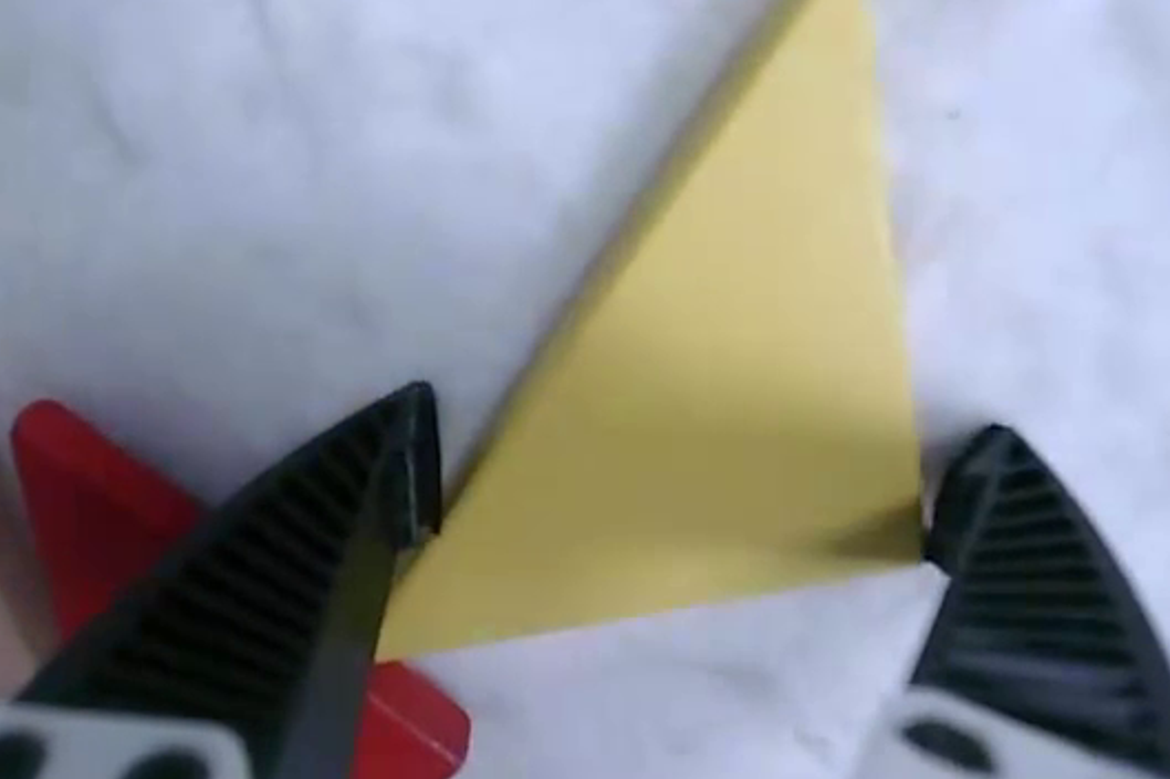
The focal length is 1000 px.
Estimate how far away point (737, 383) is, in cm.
10.8
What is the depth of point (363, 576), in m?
0.105
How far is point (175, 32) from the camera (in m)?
0.105
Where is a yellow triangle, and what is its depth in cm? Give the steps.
Pixel: (704, 443)
Endpoints: (595, 283), (917, 493)
Size in pixels = sqrt((917 - 595)^2 + (493 - 283)^2) = 384 px
Physical size: about 4.3 cm
Distance from the camera = focal length * physical size / size in pixels = 1000 * 4.3 / 384 = 11.2 cm
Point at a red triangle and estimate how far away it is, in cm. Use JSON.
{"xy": [105, 516], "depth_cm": 11.9}
